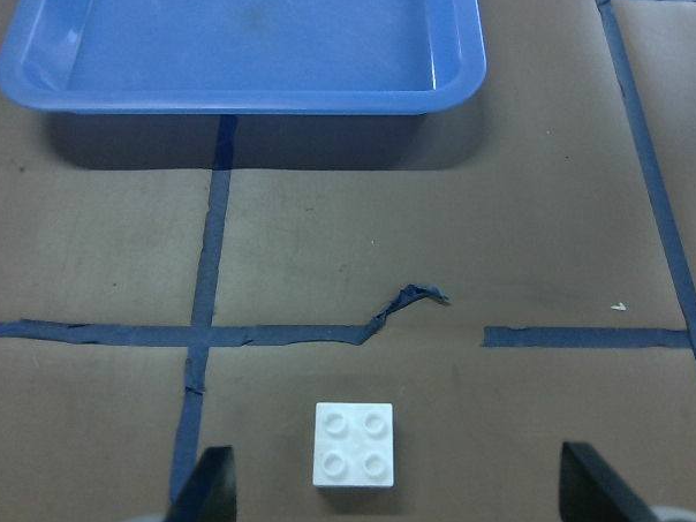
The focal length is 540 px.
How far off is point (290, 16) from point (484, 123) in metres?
0.141

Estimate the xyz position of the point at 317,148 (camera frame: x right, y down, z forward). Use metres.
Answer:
(-0.017, -0.063, 0.298)

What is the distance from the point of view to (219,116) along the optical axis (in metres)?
0.307

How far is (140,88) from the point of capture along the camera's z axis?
31.4cm

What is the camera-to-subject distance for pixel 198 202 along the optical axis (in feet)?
0.927

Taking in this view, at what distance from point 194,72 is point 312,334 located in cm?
17.8

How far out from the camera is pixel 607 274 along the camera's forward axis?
269 millimetres

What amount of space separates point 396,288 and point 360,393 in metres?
0.055

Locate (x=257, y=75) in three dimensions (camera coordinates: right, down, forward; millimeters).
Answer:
(-54, -110, 319)

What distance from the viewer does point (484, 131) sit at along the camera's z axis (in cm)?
30.6

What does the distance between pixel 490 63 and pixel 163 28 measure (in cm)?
20.4

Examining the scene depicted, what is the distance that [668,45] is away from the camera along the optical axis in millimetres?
338

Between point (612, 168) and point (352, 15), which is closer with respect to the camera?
point (612, 168)

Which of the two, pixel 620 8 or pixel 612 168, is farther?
pixel 620 8

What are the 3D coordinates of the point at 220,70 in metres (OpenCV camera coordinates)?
(-0.076, -0.113, 0.320)

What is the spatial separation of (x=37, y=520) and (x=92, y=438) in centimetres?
3.6

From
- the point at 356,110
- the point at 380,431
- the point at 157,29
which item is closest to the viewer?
the point at 380,431

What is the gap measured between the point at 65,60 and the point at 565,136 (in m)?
0.295

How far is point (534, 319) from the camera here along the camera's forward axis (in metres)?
0.258

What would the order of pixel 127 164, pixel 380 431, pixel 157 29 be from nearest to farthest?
pixel 380 431 → pixel 127 164 → pixel 157 29

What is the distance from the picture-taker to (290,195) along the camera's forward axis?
0.285m

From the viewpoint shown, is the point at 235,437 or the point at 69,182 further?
the point at 69,182

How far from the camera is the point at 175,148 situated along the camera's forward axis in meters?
0.297
